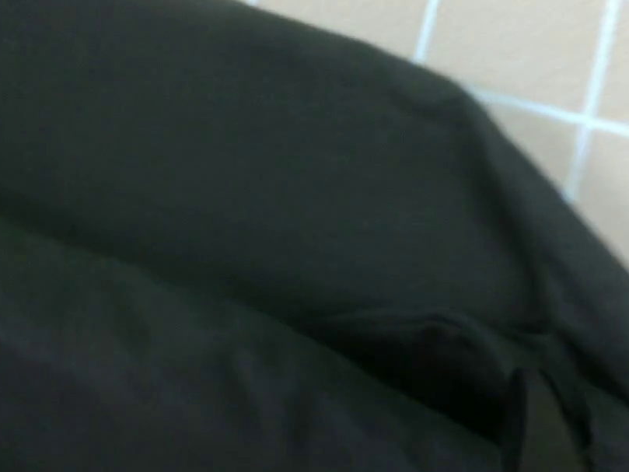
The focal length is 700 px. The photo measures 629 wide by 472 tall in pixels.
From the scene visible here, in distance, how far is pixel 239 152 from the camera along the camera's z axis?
0.562 ft

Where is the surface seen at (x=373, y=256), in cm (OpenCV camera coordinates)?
(1.4, 0.5, 16.3)

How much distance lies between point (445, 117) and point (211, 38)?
6.0cm

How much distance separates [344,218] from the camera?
16.6cm

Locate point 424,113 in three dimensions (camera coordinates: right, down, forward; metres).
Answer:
(0.026, -0.029, 0.168)

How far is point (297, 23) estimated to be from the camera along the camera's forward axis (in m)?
0.173

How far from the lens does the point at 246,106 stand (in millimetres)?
173

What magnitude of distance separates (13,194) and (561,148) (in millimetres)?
131

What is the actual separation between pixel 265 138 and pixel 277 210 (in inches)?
0.71

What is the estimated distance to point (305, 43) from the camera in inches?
6.75

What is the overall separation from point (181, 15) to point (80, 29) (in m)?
0.025

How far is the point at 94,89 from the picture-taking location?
177 mm

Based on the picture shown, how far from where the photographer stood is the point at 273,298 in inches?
6.52

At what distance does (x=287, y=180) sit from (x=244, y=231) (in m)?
0.016

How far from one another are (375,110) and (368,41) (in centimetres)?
1.9

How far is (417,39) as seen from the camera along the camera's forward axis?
0.571 feet

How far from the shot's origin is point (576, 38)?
16.9 cm

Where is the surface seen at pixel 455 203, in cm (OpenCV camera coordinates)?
(3.3, -0.8, 16.4)
